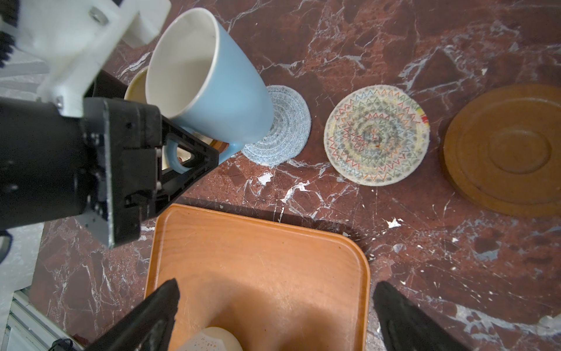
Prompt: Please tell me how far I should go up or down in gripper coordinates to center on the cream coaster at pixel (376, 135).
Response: 2.7 cm up

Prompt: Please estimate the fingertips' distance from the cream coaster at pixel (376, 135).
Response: Approx. 19.4 cm

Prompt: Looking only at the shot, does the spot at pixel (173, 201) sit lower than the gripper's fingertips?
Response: No

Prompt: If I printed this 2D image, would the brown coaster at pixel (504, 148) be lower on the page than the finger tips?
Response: No

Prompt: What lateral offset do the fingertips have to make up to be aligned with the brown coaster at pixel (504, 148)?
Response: 21.1 cm right

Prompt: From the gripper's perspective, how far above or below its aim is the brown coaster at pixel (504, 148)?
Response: 2.9 cm up

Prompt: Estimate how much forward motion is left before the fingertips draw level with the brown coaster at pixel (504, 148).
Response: Approx. 10.6 cm

